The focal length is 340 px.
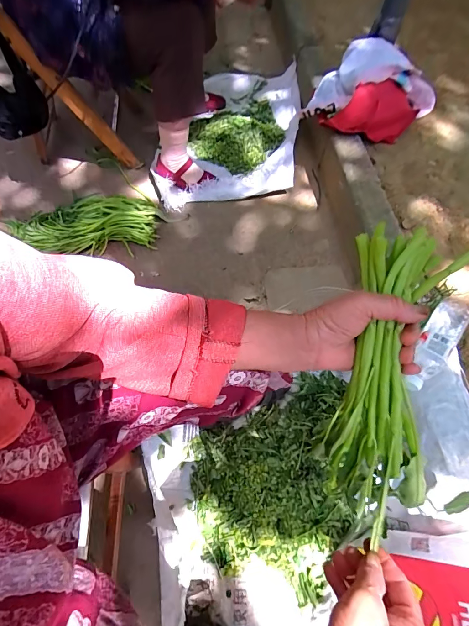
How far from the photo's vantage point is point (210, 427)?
0.75m

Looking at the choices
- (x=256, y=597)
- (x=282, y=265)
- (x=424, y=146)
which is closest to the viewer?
(x=256, y=597)

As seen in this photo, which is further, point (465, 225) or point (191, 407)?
point (465, 225)

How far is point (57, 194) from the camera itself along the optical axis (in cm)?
97.8

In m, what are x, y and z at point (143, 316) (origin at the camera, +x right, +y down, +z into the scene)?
(-0.089, 0.003, 0.323)

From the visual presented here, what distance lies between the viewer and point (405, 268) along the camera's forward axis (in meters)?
0.32

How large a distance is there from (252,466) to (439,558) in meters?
0.33

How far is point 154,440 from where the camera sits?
2.243 ft

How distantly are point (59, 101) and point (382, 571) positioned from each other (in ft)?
3.58

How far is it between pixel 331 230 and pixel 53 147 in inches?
35.39

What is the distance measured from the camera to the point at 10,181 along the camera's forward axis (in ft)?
3.25

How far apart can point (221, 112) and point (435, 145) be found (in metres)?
0.68

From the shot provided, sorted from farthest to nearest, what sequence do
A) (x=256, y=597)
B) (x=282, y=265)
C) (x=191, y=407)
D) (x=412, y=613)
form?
(x=282, y=265) → (x=256, y=597) → (x=191, y=407) → (x=412, y=613)

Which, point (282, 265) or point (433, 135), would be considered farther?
point (433, 135)

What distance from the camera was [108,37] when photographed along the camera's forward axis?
69.0cm

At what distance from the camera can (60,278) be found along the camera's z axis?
0.860ft

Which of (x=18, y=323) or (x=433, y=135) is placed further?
(x=433, y=135)

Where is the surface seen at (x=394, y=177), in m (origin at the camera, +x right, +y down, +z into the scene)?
(0.454, -0.386, 1.011)

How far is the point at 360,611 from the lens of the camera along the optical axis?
0.26 m

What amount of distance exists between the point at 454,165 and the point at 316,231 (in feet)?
1.48

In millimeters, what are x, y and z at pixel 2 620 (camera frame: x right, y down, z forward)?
(-143, 189, 196)

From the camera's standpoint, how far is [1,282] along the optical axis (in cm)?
20.6

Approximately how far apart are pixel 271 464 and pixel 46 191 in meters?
0.97
